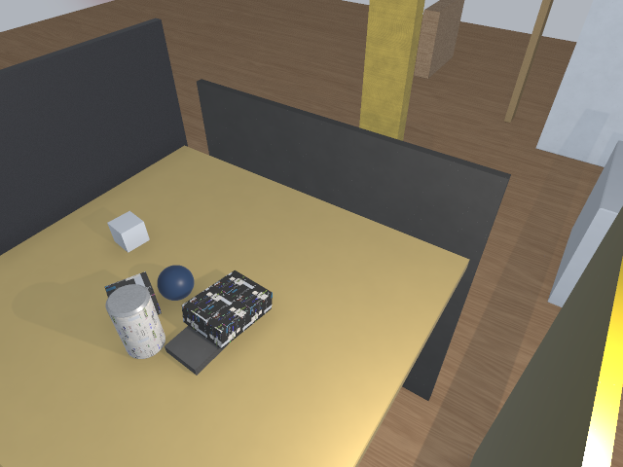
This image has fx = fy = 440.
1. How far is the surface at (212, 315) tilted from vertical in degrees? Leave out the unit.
81
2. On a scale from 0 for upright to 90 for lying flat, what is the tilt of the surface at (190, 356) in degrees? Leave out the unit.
90
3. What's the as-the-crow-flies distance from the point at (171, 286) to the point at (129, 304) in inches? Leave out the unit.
4.8
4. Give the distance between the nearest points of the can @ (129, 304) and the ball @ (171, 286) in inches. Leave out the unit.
2.0
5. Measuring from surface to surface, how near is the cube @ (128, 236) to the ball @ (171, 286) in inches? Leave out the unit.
5.6
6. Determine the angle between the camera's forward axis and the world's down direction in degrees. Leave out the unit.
48
